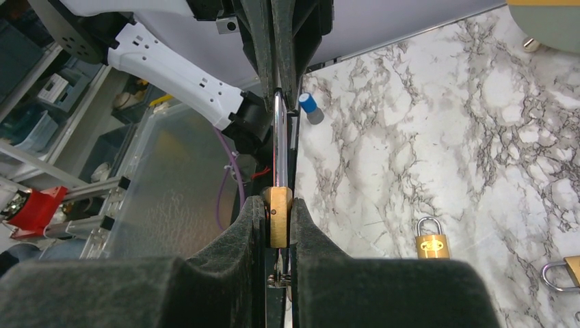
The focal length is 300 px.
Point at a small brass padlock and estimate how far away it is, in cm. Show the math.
Position in the image: (431, 242)
Endpoints: (416, 238), (445, 237)
Apparent size = √((445 - 416)² + (238 - 237)²) = 29 px
True size ≈ 3.5 cm
Distance from the camera = focal length · true size / apparent size = 300 · 3.5 / 29 = 36.2 cm
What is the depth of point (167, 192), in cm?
70.9
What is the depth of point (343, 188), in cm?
49.4
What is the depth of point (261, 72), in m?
0.145
